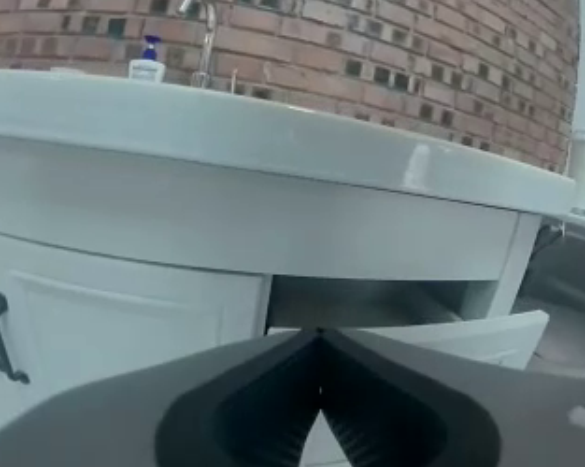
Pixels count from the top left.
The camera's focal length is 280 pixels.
drawer (x, y):
<470, 337>
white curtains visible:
false
